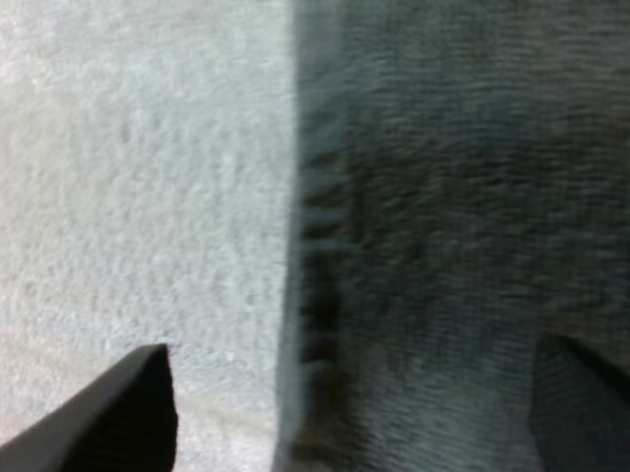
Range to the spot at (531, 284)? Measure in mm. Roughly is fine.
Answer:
124 millimeters
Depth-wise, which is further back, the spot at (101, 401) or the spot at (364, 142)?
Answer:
The spot at (364, 142)
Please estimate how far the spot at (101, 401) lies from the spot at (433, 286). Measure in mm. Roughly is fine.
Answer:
77 millimeters
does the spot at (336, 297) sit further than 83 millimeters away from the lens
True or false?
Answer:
True
